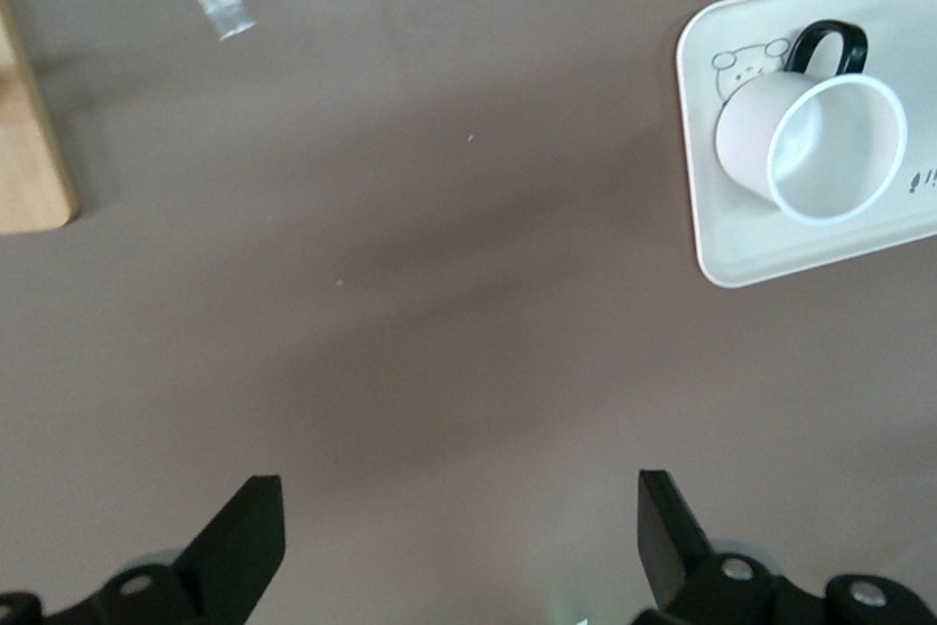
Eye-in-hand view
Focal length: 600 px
the cup along-axis offset from the fingertips	0.309 m.
Up/down to aim the gripper at the cup (camera frame)	Up.
gripper lateral delta to the cup	0.252 m to the right.
